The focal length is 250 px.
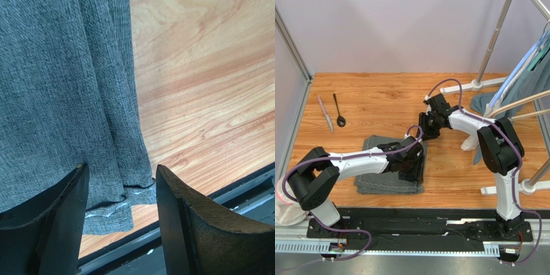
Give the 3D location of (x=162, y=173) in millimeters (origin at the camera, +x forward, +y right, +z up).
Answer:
(131, 13, -19)

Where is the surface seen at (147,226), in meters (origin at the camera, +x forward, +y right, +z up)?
(0.236, 0.010, -0.085)

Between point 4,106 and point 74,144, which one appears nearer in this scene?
point 4,106

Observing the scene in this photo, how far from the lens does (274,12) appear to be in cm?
17.2

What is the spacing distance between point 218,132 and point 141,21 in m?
0.113

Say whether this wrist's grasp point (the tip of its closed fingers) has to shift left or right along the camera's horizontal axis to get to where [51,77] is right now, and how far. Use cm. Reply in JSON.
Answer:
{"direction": "left", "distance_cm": 3.7}

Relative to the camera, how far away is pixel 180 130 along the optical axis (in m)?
0.190

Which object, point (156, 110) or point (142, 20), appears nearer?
point (142, 20)

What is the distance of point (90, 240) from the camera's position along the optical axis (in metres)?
0.211

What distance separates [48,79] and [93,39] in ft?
0.105

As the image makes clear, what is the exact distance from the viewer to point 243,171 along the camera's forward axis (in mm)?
252

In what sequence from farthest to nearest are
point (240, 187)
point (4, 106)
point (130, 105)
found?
point (240, 187), point (130, 105), point (4, 106)

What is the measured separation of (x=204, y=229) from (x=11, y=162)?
12.3 centimetres

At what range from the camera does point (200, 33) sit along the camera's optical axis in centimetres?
15.7

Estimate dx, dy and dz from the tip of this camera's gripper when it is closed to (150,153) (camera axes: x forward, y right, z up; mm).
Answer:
(41, 18, 9)

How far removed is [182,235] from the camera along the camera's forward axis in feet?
0.274

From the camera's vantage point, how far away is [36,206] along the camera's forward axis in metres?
0.082

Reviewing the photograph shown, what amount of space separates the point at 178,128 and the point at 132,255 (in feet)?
0.475

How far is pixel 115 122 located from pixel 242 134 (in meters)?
0.126

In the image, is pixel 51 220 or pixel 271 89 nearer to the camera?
pixel 51 220

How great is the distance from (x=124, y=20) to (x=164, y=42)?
3.1 centimetres

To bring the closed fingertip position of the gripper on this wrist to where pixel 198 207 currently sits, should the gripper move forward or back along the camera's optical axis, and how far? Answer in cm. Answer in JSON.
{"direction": "back", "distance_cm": 6.1}

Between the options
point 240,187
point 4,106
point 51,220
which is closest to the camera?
point 51,220

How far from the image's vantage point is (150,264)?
266 millimetres

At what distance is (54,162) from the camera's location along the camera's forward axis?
0.511ft

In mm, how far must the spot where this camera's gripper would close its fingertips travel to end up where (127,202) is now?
52

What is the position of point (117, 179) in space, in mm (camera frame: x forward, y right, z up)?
(177, -14, -30)
